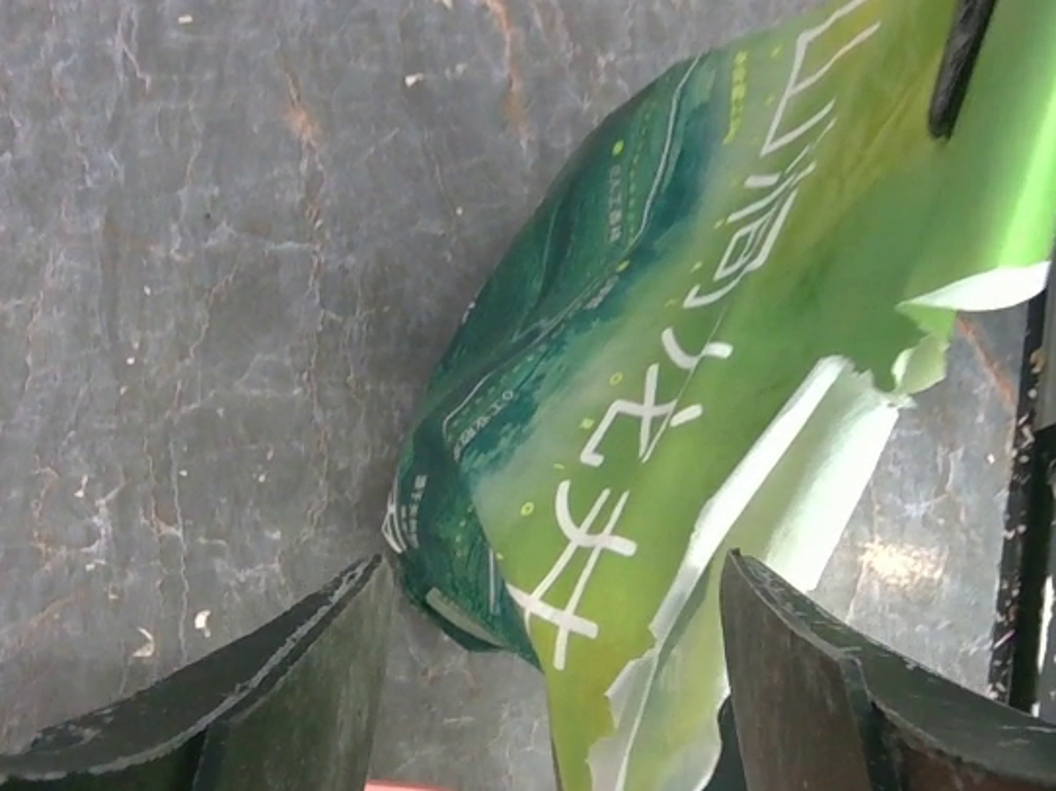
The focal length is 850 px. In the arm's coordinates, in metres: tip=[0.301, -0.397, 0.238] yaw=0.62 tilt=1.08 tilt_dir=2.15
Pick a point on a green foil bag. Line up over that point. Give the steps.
Green foil bag: at (762, 242)
Going straight down, the gripper lands at: (544, 587)
Error right in the picture ~ 0.051 m
Error up in the picture ~ 0.080 m
Picture right, in the arm's axes = (cos(yaw), sin(yaw)) = (cos(0.62), sin(0.62)) = (0.814, 0.581)
Picture up, in the arm's axes = (-sin(yaw), cos(yaw)) = (-0.581, 0.814)
Move = error right * picture right + error up * picture up = 0.051 * (0.814, 0.581) + 0.080 * (-0.581, 0.814) = (-0.005, 0.095) m
Target = tip + move = (0.301, -0.397) + (-0.005, 0.095) = (0.296, -0.302) m
Distance to move = sqrt((-0.005)**2 + 0.095**2) = 0.095 m
Lined up to begin with (within 0.02 m)? 0.095 >= 0.02, so no
